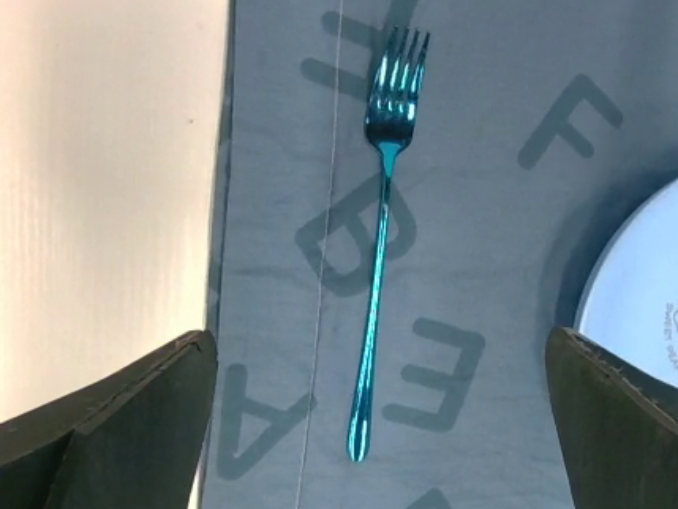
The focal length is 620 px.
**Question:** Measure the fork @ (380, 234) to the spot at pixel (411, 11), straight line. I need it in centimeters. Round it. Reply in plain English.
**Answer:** Approximately 10 centimetres.

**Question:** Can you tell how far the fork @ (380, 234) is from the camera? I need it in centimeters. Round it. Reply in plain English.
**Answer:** Estimated at 30 centimetres.

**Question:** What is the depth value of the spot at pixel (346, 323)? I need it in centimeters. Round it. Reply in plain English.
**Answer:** Roughly 31 centimetres from the viewpoint.

